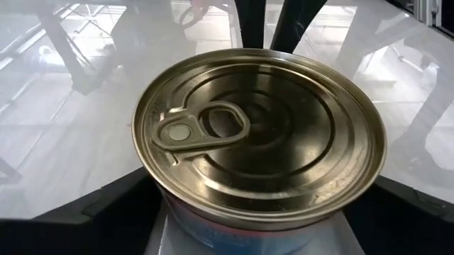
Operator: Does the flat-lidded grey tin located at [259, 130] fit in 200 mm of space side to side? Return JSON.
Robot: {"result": true}
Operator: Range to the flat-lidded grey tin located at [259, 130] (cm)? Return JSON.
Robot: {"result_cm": 7.9}
